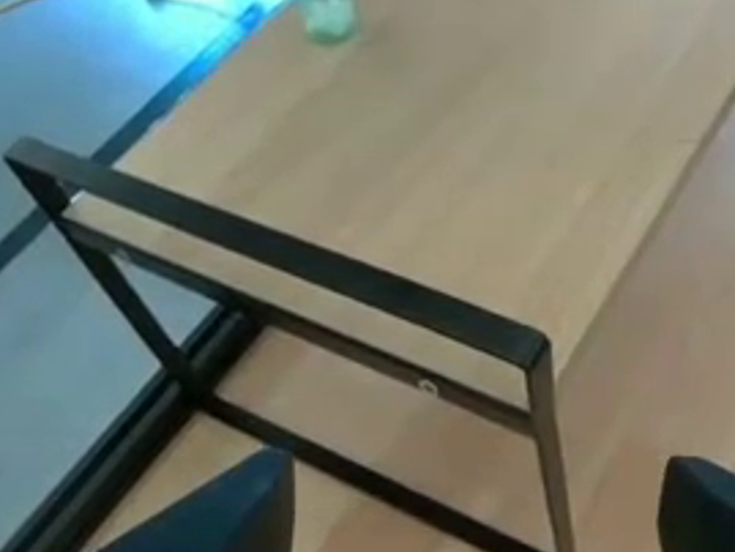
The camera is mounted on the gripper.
> Is it more than 30 inches from the camera to the surface at (211, 129)?
No
> Which has more distance from the camera: the surface at (20, 422) or the surface at (359, 501)?
The surface at (20, 422)
> between the surface at (572, 482) and the surface at (102, 359) which is further from camera
The surface at (102, 359)
> Depth comparison between the surface at (362, 416) and the surface at (135, 86): which is farther?
The surface at (135, 86)
> What is the true 3D distance from the surface at (20, 422) to the surface at (211, 129) (inches)?
54.7 inches
